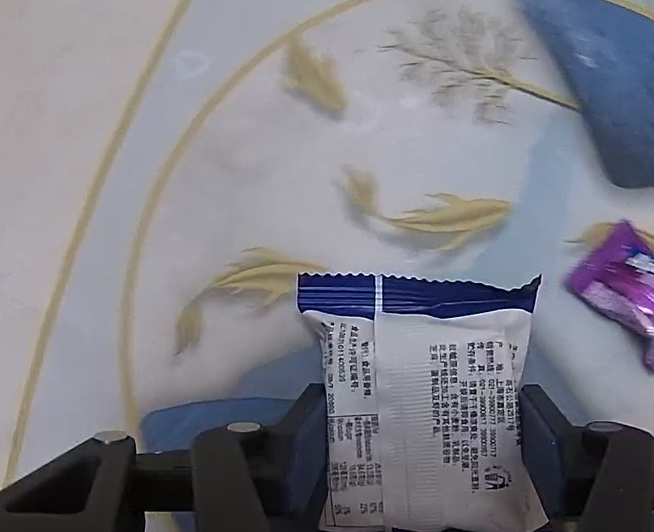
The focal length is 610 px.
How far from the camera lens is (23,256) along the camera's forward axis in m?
0.19

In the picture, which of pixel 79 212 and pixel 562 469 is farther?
pixel 79 212

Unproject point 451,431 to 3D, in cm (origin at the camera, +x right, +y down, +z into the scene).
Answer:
(2.9, 4.0, 14.1)

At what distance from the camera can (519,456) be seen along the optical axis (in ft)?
0.45

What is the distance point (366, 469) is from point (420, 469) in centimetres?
1.3

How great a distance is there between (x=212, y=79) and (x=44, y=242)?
0.263 feet

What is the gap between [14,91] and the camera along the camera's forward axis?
20.9 centimetres

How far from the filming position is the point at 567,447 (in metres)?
0.11

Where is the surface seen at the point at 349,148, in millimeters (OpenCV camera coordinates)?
(7, -37, 189)

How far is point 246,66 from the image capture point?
0.653ft

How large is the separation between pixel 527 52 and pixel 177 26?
0.12 m

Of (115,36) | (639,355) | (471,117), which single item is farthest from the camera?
(115,36)

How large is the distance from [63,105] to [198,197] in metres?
0.07

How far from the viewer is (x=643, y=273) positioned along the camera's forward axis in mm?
165

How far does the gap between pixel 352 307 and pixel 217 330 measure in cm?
4.9

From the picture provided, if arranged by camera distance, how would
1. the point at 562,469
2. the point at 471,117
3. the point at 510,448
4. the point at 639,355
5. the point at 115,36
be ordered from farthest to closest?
1. the point at 115,36
2. the point at 471,117
3. the point at 639,355
4. the point at 510,448
5. the point at 562,469

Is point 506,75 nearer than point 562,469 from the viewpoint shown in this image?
No

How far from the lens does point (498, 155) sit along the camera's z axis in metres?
0.18

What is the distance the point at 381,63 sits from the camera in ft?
0.64

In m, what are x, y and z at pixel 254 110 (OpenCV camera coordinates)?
(-0.025, -0.051, 0.195)

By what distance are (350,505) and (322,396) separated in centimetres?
2.8

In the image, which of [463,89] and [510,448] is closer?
[510,448]

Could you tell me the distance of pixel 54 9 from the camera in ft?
0.71
